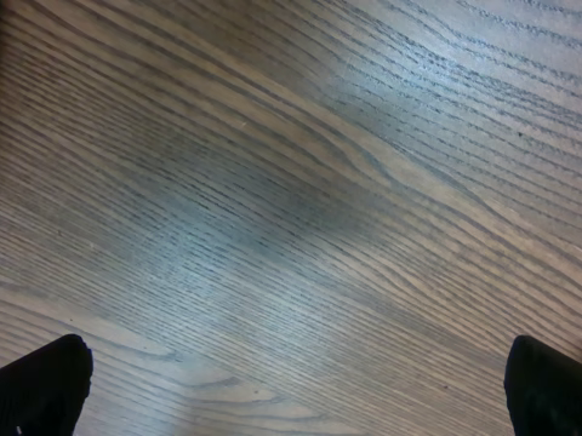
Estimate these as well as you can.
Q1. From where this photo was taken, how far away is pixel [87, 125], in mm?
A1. 183 millimeters

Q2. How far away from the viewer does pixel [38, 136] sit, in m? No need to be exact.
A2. 0.19 meters

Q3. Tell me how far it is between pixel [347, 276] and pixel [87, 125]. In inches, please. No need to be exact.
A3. 6 inches

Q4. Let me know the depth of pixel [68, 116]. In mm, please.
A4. 182 millimeters

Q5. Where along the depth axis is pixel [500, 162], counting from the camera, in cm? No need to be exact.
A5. 18 centimeters

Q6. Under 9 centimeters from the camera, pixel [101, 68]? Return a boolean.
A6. False

